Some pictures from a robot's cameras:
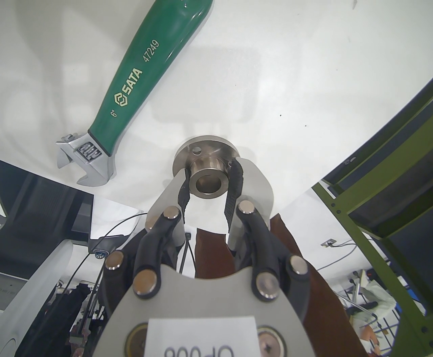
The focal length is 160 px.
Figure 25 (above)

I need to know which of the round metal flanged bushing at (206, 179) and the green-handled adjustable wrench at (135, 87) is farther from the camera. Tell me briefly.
I'd go with the round metal flanged bushing.
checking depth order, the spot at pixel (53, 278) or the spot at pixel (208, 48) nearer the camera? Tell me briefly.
I'd say the spot at pixel (208, 48).
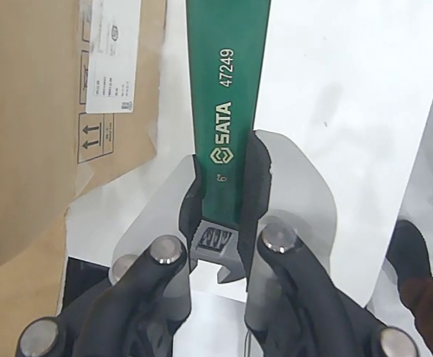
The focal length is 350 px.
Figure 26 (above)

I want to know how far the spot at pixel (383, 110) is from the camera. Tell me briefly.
12.4 in or so.
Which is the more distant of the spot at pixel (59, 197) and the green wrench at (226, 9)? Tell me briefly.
It's the spot at pixel (59, 197).
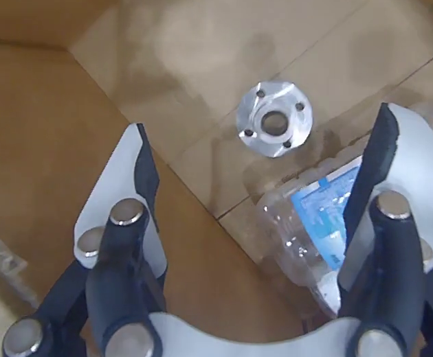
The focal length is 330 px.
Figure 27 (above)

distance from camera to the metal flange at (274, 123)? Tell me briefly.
Maybe 9.2 in.
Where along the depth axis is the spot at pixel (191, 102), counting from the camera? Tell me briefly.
Around 9.6 in.
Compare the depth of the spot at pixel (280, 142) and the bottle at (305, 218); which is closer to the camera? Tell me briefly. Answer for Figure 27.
The bottle at (305, 218) is nearer.
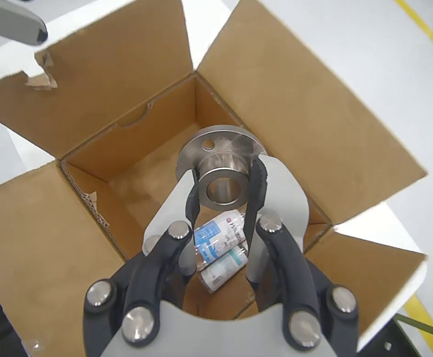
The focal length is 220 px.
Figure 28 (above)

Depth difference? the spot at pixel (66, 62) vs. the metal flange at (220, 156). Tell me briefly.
About 3.6 in.
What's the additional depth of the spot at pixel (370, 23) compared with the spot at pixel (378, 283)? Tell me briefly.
I'd say 46.5 in.
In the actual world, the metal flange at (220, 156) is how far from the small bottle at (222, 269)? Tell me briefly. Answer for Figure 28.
Approximately 12.2 in.
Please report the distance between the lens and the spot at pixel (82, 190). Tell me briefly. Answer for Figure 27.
Estimated at 7.1 in.
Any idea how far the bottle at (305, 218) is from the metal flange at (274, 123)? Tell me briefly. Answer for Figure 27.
About 2.9 in, straight-line.
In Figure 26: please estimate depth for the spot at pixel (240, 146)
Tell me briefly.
Maybe 4.5 in.
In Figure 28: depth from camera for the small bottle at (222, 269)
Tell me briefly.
Roughly 15.0 in.
